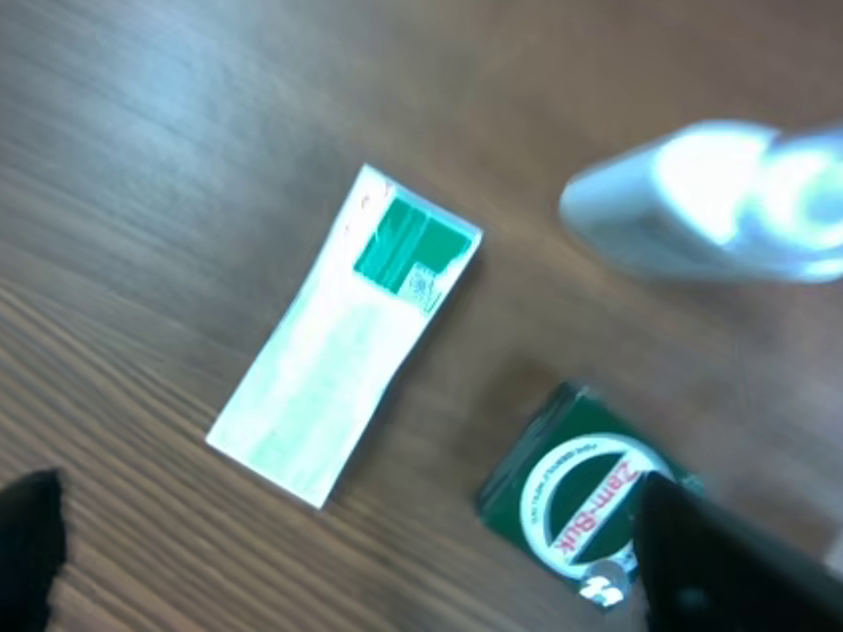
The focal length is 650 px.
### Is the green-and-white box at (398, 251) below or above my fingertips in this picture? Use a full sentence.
The green-and-white box at (398, 251) appears above the fingertips in the picture.

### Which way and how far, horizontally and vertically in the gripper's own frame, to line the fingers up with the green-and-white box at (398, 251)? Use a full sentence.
Move the gripper 0.02 meters to the right and 0.03 meters down.

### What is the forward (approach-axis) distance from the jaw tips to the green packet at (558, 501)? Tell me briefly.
Roughly 0.11 meters.

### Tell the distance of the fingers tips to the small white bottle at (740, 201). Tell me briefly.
The gap is 0.13 meters.

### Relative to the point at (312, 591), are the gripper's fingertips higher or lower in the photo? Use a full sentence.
In the photo, the gripper's fingertips appear higher than the point at (312, 591).

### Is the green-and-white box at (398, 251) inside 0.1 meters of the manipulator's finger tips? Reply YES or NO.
NO.

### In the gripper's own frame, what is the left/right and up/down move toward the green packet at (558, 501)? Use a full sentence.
The gripper should go 0.08 meters to the right and 0.11 meters down.

